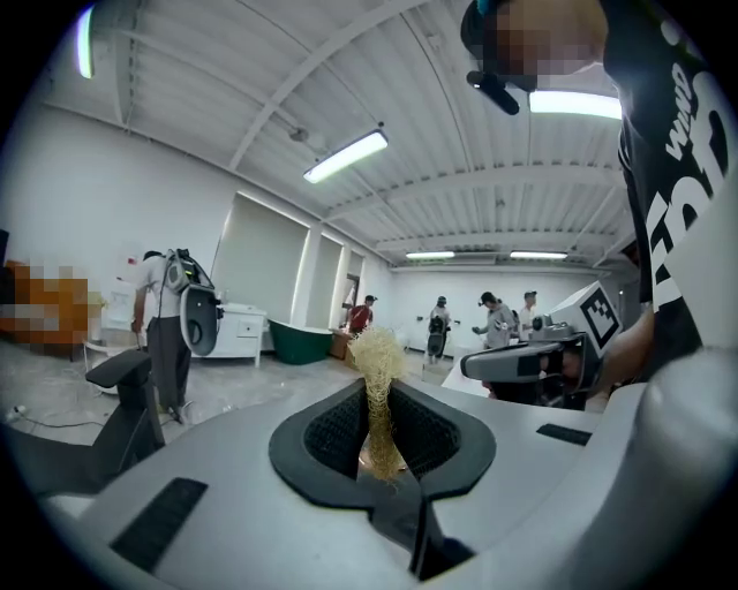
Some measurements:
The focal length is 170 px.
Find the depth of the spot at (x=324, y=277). 365.1 cm
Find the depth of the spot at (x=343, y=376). 241.9 cm
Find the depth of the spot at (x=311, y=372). 232.6 cm
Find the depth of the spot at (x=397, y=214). 307.1 cm
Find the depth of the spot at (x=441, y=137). 140.6 cm
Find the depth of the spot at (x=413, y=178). 211.1 cm
